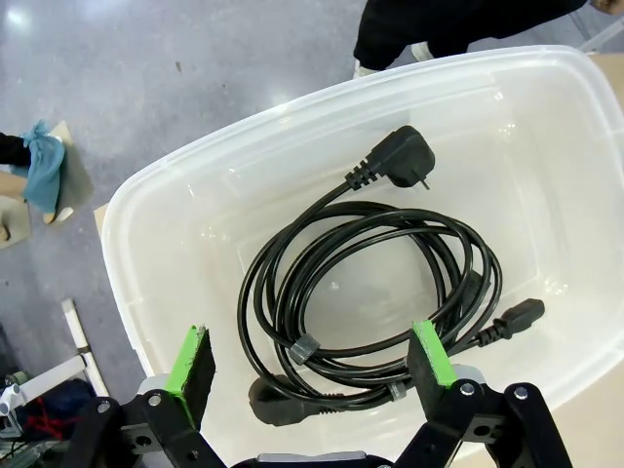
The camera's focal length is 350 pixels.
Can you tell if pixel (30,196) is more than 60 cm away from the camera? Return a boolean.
true
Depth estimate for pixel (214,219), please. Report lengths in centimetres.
26.2 cm.
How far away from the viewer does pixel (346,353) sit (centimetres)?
22.9 cm, roughly.
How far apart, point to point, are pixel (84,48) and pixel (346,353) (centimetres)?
approx 170.8 cm
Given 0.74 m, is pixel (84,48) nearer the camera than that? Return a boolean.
false
